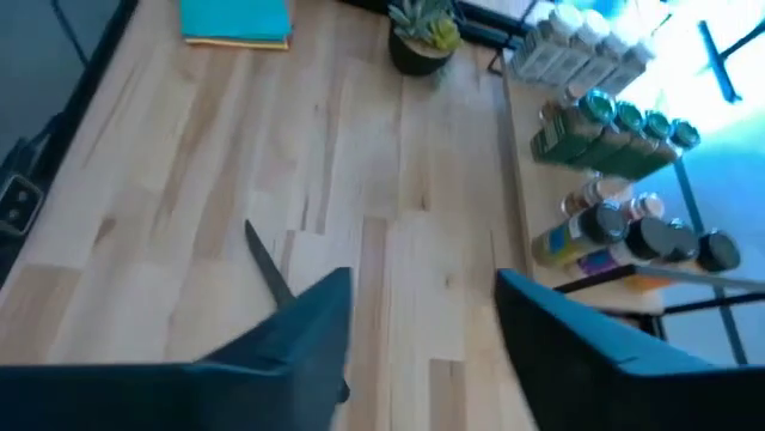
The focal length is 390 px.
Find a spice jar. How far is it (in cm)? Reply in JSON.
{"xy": [593, 229], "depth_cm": 38.6}
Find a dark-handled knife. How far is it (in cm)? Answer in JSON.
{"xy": [280, 291], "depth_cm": 40.1}
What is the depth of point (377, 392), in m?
0.396
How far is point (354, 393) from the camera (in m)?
0.389
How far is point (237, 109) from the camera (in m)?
0.475
